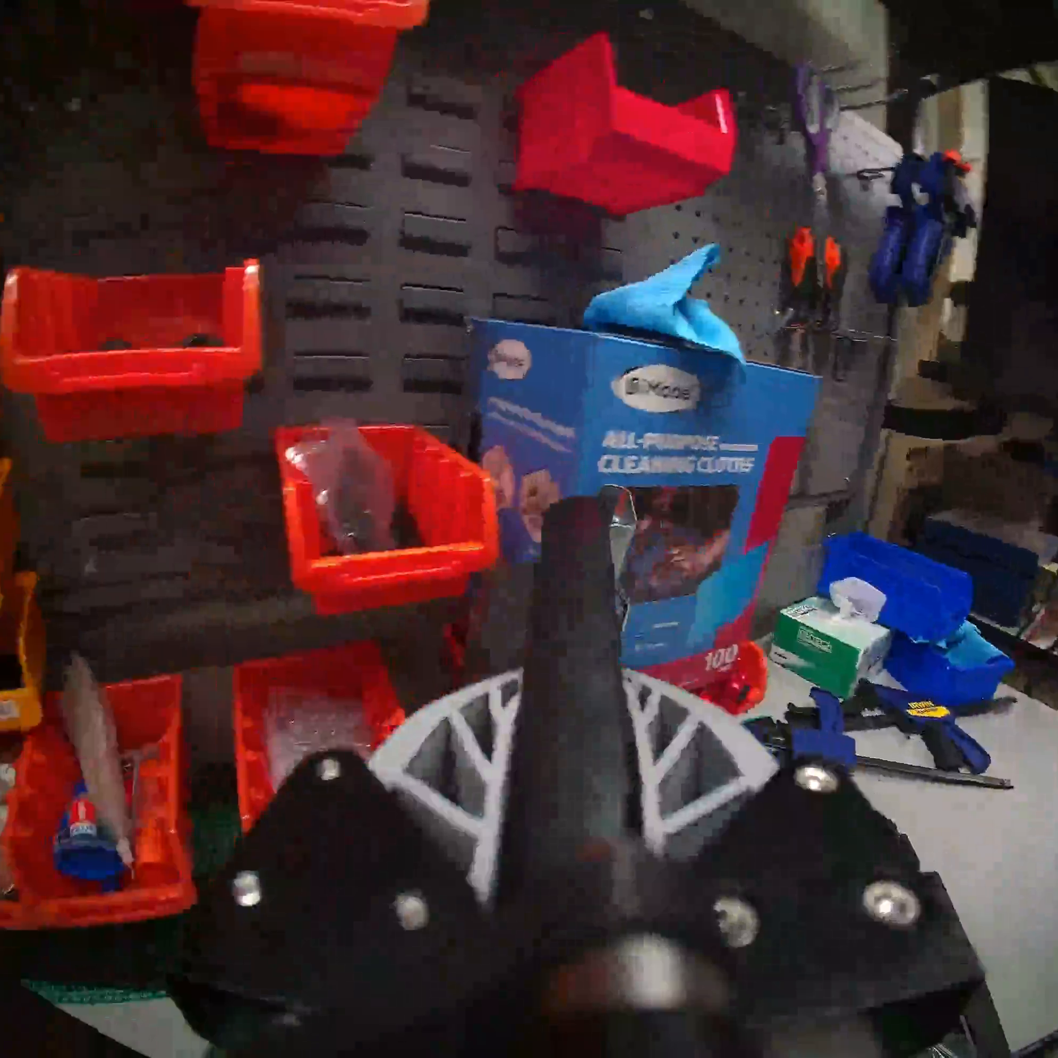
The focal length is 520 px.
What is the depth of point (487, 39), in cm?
32.4
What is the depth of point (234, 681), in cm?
33.5
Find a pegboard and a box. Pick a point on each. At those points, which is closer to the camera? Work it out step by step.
Pegboard: at (402, 237), depth ≈ 34.8 cm
Box: at (819, 644), depth ≈ 65.0 cm
Depths: 34.8 < 65.0
Answer: pegboard
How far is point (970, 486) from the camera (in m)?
1.054
